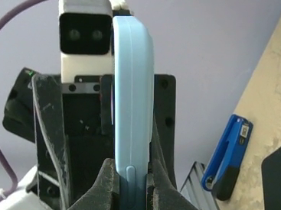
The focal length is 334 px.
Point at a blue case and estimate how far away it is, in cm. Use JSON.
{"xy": [132, 119], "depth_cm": 11.1}
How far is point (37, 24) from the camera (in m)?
0.620
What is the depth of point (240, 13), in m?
0.623
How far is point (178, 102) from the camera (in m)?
0.696
